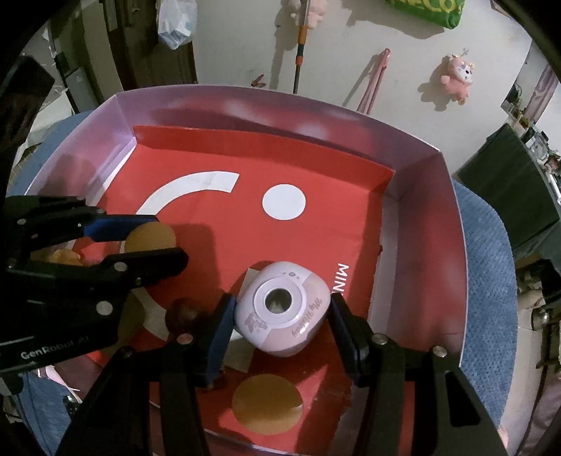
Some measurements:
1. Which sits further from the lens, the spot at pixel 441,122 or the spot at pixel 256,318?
spot at pixel 441,122
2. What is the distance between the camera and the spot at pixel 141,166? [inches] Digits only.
6.9
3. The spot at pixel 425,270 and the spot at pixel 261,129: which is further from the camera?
spot at pixel 261,129
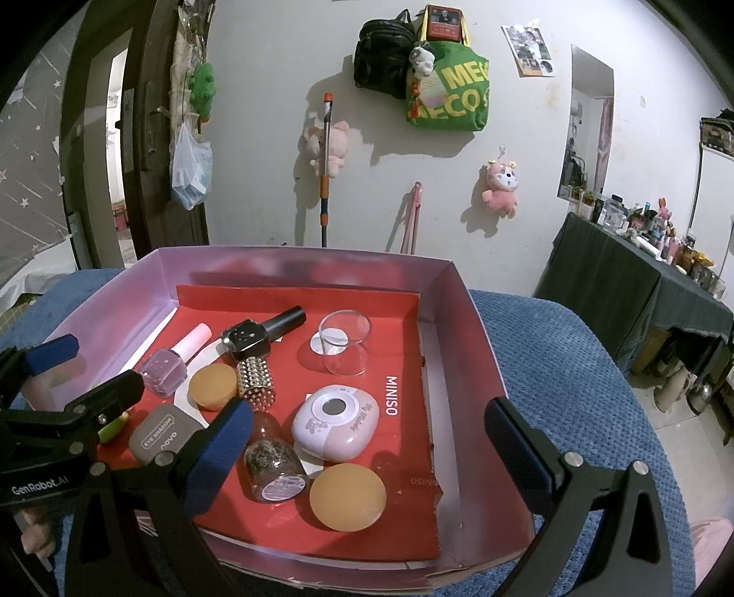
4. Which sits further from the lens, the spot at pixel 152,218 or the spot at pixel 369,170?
spot at pixel 369,170
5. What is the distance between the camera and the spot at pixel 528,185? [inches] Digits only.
41.1
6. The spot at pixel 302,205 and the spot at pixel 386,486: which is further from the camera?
spot at pixel 302,205
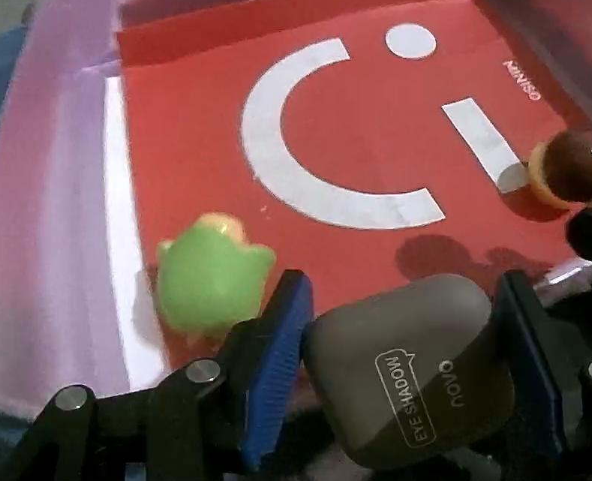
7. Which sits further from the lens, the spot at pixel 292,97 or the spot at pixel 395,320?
spot at pixel 292,97
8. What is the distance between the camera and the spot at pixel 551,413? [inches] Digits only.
2.7
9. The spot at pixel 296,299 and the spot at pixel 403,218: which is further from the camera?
spot at pixel 403,218
